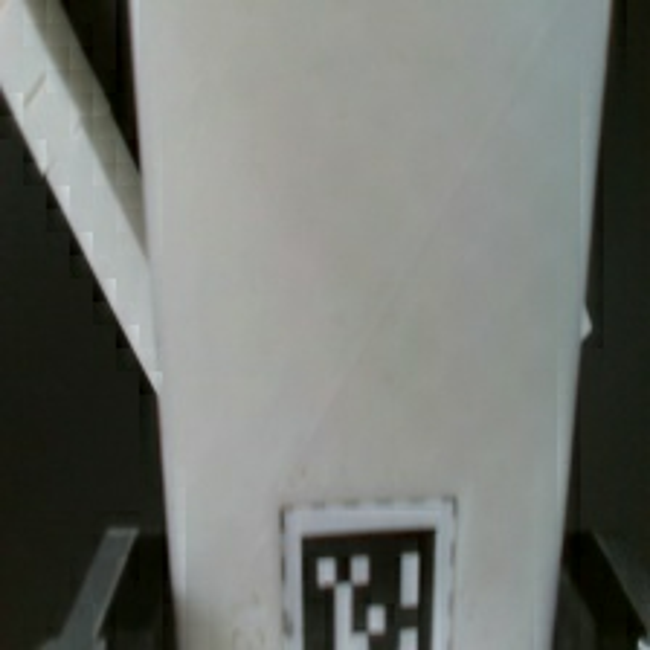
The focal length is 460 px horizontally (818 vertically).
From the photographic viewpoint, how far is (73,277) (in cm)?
20.8

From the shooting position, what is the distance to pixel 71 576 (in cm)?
23.2

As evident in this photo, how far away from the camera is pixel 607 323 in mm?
232

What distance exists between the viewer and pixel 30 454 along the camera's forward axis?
21.9 cm

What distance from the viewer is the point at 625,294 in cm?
23.1

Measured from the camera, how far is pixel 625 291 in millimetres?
231
